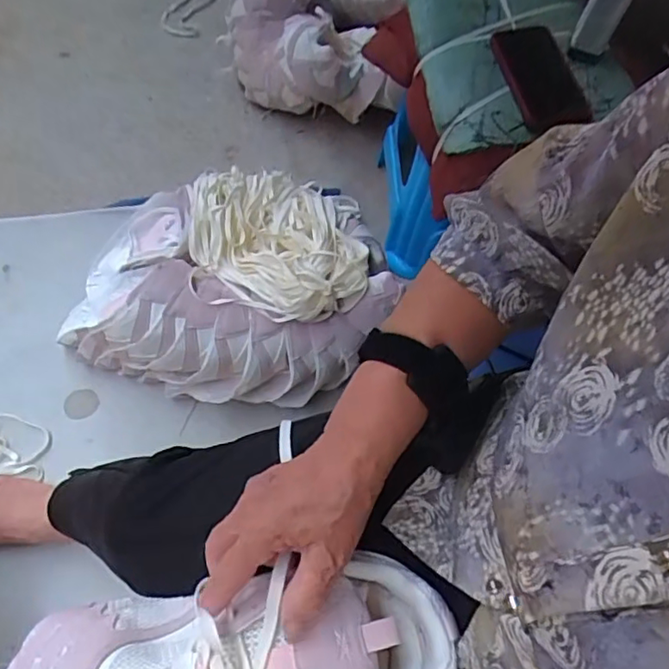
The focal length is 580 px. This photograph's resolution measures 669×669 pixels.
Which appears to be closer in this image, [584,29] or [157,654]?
[157,654]

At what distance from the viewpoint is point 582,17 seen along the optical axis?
29.01 inches

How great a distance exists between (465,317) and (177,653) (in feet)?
0.89

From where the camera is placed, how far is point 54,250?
98.7 cm

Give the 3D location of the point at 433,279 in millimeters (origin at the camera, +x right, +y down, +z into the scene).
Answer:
(63, -35, 368)

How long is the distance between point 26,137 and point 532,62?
0.96 meters

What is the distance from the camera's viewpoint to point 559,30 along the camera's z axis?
775mm

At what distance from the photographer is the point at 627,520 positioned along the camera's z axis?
0.24 m

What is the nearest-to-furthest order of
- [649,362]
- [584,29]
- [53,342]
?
[649,362] → [584,29] → [53,342]

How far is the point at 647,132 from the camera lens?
0.921 feet

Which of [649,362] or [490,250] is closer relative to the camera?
[649,362]

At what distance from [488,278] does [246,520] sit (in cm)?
20.7

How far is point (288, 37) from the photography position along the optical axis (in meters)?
1.05

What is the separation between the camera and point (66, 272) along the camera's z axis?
941 millimetres

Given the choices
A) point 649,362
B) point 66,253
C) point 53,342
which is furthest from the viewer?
point 66,253

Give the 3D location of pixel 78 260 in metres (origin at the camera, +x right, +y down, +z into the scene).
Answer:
(-0.433, -0.125, 0.952)

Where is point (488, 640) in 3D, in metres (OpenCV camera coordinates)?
(0.085, 0.170, 0.330)

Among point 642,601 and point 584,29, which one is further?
point 584,29

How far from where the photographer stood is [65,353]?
0.86 m

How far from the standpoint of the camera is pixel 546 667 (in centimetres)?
26.2

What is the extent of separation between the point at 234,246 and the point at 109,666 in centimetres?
55.5

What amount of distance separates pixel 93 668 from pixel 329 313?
18.61 inches

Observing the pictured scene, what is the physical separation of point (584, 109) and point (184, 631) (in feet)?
2.35
